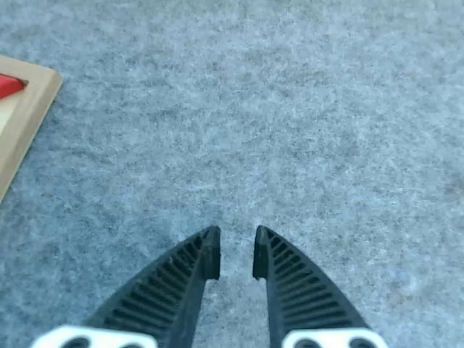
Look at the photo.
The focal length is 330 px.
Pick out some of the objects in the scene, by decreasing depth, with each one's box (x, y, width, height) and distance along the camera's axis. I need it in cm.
- red block: [0, 74, 24, 25], 16.5 cm
- wooden tray: [0, 55, 62, 147], 16.0 cm

